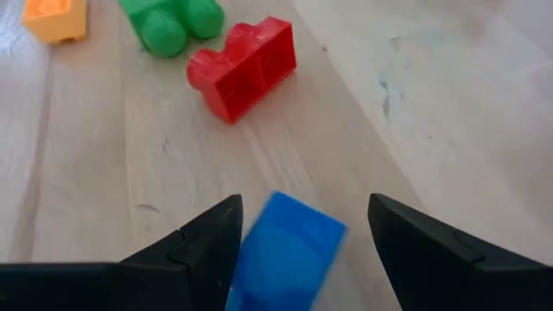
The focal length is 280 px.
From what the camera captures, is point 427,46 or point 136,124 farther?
point 427,46

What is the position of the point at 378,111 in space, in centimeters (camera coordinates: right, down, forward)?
(6.1, -2.8, 16.8)

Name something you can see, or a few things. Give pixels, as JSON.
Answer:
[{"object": "blue block", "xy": [283, 251]}]

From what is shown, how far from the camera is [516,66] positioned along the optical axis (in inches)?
7.24

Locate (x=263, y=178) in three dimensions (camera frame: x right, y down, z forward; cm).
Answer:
(-0.8, 1.1, 14.8)

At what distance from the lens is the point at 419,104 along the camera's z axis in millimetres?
170

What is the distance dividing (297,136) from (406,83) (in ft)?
0.27

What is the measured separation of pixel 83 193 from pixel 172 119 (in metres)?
0.06

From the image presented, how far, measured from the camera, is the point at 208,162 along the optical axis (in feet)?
0.51

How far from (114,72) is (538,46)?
0.30 m

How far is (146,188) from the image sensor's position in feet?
0.48

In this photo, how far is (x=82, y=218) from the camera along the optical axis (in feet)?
0.46

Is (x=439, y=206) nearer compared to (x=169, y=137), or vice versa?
(x=439, y=206)

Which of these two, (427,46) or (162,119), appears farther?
(427,46)

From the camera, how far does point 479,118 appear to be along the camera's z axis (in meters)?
0.16

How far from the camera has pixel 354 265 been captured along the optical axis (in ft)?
0.41

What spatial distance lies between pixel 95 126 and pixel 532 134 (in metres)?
0.26

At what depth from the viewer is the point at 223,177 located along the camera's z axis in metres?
0.15
